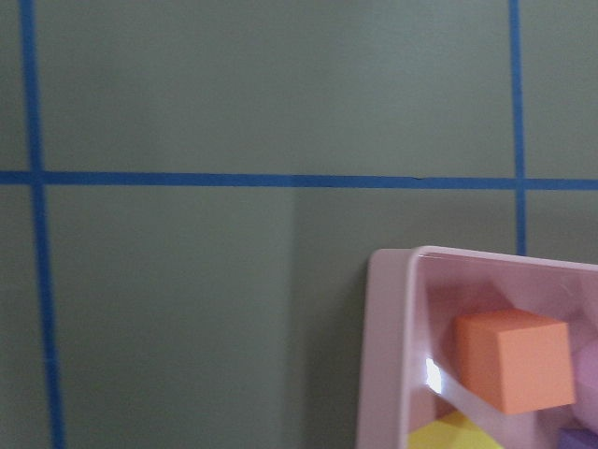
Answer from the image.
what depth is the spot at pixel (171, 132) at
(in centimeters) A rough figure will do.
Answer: I'd say 39cm.
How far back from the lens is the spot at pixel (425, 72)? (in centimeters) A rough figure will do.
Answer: 40cm from the camera.
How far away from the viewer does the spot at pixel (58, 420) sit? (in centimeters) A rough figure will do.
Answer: About 37cm from the camera.
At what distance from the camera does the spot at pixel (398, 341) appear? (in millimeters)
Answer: Estimated at 312mm.
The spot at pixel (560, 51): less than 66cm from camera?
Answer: Yes.
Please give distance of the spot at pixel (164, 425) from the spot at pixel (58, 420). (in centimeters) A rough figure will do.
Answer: Roughly 9cm in a straight line.
